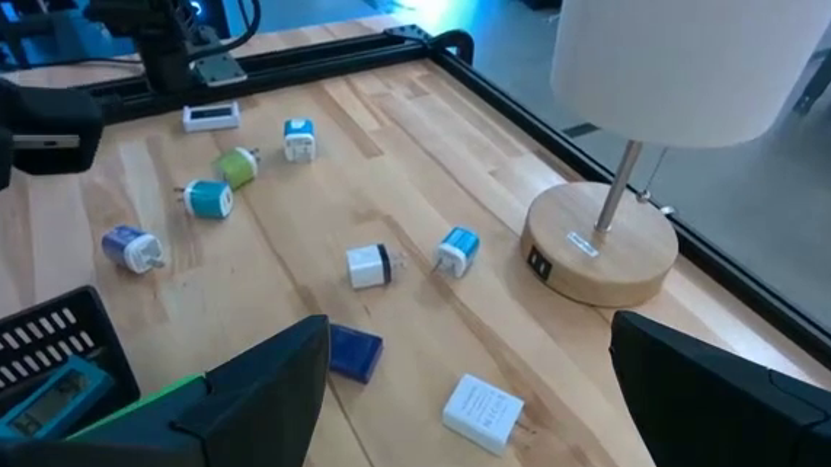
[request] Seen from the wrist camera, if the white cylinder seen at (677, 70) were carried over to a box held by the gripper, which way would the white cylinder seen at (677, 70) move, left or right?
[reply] Left.
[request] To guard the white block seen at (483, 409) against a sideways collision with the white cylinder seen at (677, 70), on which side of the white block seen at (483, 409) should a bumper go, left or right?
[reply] Right.
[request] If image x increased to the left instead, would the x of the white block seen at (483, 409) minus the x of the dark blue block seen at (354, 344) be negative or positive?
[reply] Negative.
